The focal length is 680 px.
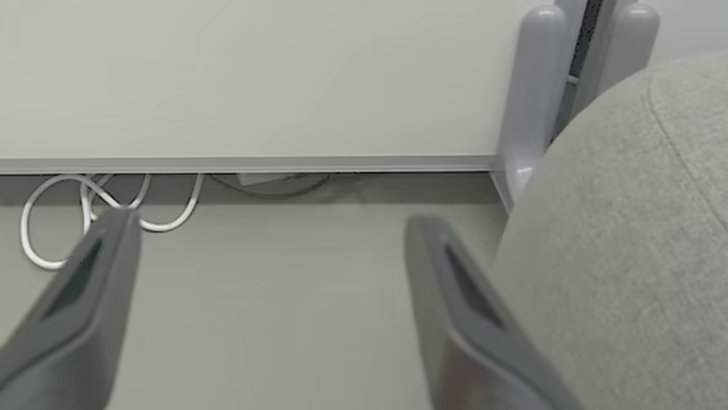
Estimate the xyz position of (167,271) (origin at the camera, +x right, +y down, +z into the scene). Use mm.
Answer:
(-201, 68, 666)

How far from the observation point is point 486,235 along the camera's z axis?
2.399ft

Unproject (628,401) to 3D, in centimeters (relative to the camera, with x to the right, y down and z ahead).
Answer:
(8.9, 6.7, 24.2)

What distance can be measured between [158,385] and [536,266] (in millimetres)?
367

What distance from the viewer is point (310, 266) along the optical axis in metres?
0.686

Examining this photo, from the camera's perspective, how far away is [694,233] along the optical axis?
249mm

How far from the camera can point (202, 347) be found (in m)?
0.600

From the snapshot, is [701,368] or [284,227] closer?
[701,368]

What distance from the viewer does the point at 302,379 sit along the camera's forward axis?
0.580 metres

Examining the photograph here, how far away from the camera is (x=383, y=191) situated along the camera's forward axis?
0.784 m

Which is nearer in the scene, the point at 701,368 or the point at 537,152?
the point at 701,368

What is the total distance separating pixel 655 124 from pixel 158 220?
0.551 m

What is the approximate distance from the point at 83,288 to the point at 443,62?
581 mm

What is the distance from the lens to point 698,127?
28.5cm

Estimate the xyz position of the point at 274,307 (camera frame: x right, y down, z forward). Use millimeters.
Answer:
(-87, 98, 639)

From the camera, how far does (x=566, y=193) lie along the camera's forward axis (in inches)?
12.78

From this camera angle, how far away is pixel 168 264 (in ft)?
2.209

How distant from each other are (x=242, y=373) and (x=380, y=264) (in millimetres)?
186

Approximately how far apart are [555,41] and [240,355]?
39.9 centimetres

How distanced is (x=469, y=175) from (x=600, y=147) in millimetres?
499
